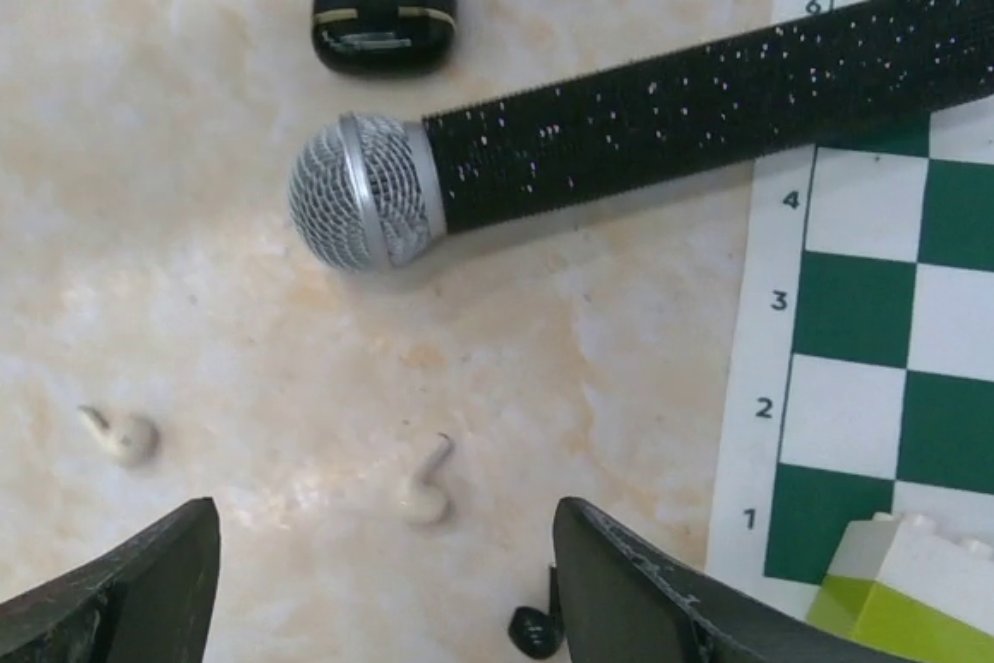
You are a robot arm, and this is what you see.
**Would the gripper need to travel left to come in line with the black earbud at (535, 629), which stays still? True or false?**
false

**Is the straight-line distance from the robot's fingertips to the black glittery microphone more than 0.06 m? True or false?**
true

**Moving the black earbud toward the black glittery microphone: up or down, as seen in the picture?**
up

